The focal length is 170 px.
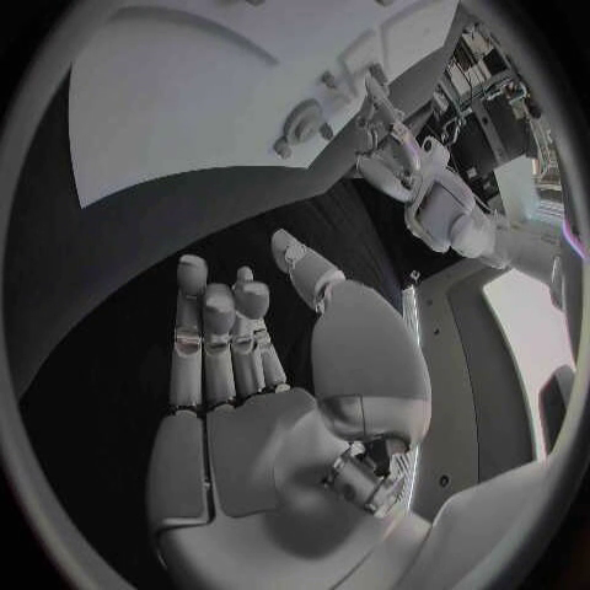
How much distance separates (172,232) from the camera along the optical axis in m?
0.197

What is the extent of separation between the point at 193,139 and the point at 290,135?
12.8 cm

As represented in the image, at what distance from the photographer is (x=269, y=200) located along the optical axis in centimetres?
38.2

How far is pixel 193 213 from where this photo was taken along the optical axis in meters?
0.204

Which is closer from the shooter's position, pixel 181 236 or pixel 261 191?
pixel 181 236

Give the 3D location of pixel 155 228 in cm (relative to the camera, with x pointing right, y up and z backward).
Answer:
(-16.6, 6.6, -15.9)

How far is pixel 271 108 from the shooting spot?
0.135m

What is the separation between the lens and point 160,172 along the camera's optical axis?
4.17 inches

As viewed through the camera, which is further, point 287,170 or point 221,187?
point 287,170

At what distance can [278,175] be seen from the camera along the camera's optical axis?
299 millimetres

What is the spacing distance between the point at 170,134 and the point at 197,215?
0.139 m

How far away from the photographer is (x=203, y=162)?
0.140 meters

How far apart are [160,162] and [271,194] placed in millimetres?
285

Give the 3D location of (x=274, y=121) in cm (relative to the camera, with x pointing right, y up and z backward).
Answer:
(-1.8, 16.4, -15.5)

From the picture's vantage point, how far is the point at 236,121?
0.123 metres

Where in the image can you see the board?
(186, 100)

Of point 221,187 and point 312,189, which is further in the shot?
point 312,189

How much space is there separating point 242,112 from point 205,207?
131 mm
